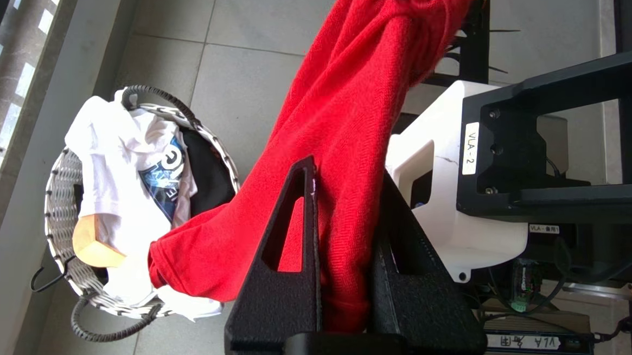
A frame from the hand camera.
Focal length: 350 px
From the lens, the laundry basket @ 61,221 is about 627 mm away.
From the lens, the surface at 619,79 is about 212 mm away.
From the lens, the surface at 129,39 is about 1065 mm away.
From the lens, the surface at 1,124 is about 708 mm away.
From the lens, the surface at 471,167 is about 262 mm away.
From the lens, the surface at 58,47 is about 789 mm away.
